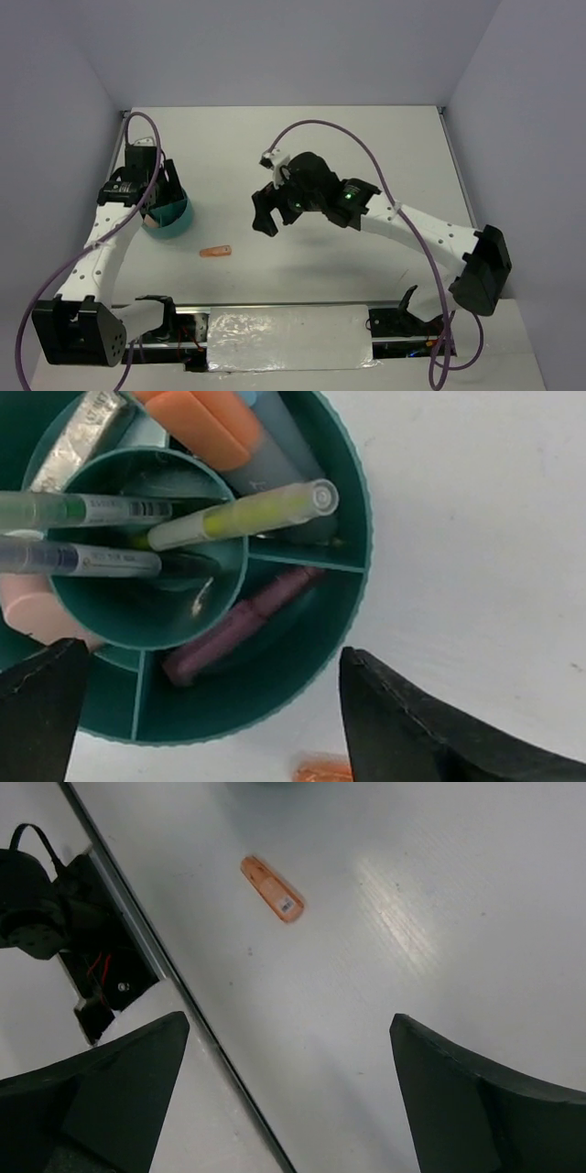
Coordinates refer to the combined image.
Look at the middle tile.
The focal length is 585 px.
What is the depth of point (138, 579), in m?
0.239
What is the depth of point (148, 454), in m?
0.175
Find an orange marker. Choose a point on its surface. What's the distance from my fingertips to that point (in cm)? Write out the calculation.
Where the fingertips would meet: at (209, 658), depth ≈ 14.9 cm
Orange marker: at (189, 402), depth ≈ 16.3 cm
Ahead = object depth − fingertip depth = 16.3 − 14.9 = 1.4 cm
Right of the fingertips ≈ -0.6 cm
Down from the fingertips ≈ -7.0 cm
Distance = √(ahead² + right² + down²) = √(1.4² + (-0.6)² + (-7.0)²) = 7.2 cm
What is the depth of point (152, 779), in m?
0.318
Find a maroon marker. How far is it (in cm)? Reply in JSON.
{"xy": [241, 620], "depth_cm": 25.1}
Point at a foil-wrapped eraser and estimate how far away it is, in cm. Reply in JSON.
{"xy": [85, 431], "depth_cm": 22.9}
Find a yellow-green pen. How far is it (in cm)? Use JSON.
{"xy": [248, 513], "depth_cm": 15.1}
